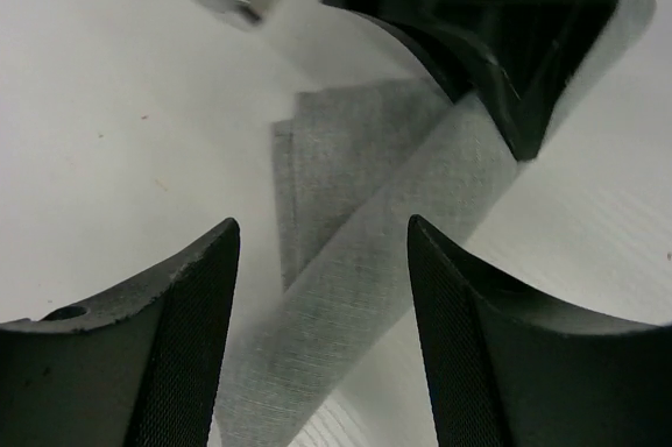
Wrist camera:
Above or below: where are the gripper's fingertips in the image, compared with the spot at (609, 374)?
Above.
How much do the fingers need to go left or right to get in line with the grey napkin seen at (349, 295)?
Right by 13 mm.
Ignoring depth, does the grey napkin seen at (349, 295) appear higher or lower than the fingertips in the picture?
Lower.
